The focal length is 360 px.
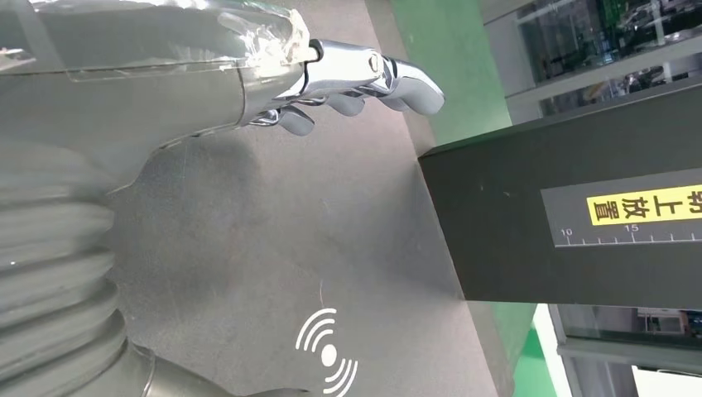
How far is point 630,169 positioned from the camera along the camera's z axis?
21.5cm

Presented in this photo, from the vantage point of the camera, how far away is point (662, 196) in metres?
0.210

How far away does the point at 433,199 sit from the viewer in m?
0.310

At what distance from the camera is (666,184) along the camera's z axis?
20.7 cm

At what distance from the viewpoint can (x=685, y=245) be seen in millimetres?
212

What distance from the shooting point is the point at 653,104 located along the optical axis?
198 mm

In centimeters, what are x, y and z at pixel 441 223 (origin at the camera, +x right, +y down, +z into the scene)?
(7.9, 2.0, 31.3)

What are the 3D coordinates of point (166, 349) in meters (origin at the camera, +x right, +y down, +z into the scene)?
(-0.071, 0.058, 0.137)

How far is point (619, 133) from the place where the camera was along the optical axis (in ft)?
0.696

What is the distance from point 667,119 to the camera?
0.196 metres

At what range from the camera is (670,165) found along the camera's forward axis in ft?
0.665
